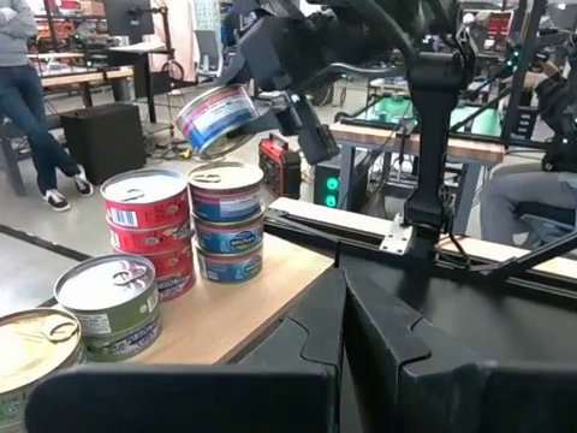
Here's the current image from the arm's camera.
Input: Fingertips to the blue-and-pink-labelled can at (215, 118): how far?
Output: 31.3 centimetres away.
